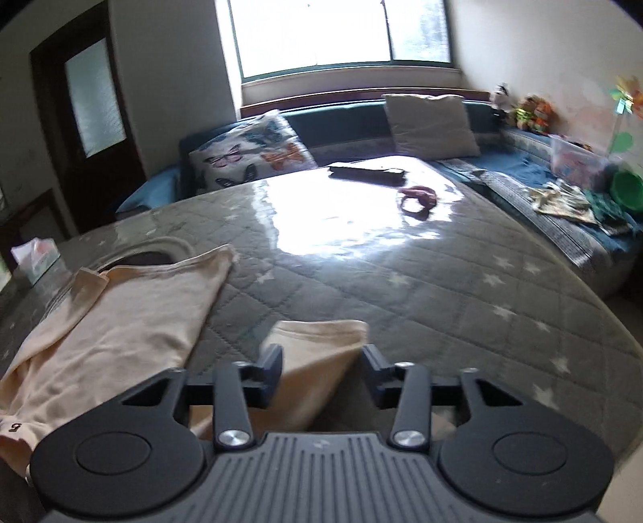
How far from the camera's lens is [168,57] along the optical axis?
4.525 feet

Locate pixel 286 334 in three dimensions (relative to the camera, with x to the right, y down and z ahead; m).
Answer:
(-0.025, 0.039, 0.208)

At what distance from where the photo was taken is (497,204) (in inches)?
50.16

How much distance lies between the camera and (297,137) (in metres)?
1.60

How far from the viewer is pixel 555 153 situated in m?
1.21

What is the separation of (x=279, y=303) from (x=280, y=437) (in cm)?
23.2

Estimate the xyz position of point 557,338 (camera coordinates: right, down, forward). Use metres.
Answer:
(0.203, 0.051, 0.193)

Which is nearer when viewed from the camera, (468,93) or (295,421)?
(295,421)

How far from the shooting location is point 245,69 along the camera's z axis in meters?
2.10

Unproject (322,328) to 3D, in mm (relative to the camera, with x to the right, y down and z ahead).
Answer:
(1, 34, 205)

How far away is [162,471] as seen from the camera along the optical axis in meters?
0.04

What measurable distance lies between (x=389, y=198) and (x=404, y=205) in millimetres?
37

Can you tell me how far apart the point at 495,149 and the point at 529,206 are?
998 mm

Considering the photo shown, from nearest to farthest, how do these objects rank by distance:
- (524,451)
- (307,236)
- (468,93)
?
(524,451) < (307,236) < (468,93)

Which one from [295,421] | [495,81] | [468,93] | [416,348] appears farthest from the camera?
[468,93]

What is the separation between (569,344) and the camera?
0.18 m

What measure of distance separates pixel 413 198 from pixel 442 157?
1516 mm

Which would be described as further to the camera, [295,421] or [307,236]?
[307,236]

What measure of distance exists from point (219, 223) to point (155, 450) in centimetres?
46.2

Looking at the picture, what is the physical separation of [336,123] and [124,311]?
1.77 m

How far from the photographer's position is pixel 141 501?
0.108 ft

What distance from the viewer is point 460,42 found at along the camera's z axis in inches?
76.71

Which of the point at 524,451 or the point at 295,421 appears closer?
the point at 524,451
